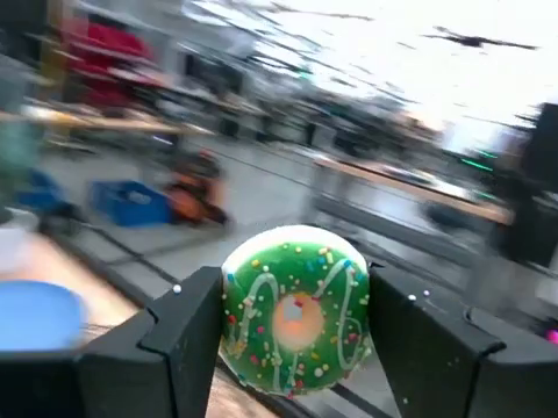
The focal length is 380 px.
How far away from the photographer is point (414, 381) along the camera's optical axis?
8.0cm

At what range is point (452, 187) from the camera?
105.68 inches

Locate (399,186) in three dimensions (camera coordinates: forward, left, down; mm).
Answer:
(2456, -766, -144)

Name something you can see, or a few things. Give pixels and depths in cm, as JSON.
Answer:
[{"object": "green-frosted sprinkled donut", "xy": [293, 312], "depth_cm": 9.2}]

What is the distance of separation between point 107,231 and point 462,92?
344.7 centimetres

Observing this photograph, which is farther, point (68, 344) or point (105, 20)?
point (105, 20)

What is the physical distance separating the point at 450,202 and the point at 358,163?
69.9 centimetres

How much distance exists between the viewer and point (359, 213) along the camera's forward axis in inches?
109.72

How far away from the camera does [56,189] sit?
2737 mm

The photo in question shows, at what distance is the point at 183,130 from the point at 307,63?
2.48 m

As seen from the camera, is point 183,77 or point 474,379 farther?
point 183,77

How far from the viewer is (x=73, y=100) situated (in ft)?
8.96

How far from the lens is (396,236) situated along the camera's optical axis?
268.0 centimetres

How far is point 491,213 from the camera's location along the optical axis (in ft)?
7.45

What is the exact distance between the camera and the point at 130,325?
65 mm

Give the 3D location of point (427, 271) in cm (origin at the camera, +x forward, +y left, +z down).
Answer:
(286.3, -110.0, 46.4)

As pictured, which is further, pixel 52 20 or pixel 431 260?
pixel 52 20

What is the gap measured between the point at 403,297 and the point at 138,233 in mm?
2903
